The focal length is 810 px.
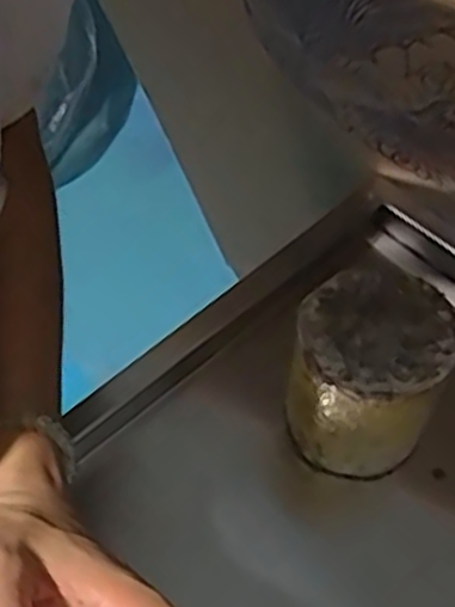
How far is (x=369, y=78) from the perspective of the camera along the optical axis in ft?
1.551

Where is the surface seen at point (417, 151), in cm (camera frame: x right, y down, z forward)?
(11.6, -9.2, 53.2)

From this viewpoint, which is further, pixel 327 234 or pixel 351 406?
pixel 327 234

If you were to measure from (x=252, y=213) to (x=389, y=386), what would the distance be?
2.281 feet

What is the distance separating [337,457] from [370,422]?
48 millimetres

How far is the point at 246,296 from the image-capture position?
0.595 meters

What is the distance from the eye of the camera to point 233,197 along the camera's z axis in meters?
1.101

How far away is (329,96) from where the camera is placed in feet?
1.703

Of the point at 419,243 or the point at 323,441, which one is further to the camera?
the point at 419,243

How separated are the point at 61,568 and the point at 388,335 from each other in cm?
22.3

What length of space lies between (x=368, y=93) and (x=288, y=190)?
1.890 ft

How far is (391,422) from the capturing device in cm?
43.1

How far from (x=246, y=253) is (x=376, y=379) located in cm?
70.4

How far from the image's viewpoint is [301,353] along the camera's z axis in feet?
1.423

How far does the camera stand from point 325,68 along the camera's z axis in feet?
1.570

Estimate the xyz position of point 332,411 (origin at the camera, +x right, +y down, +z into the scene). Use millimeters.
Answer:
(55, 57, 428)

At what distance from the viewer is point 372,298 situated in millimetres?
443

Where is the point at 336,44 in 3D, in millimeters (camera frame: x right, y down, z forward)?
(55, -134, 455)

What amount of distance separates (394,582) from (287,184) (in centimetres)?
54.3

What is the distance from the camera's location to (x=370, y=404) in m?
0.415
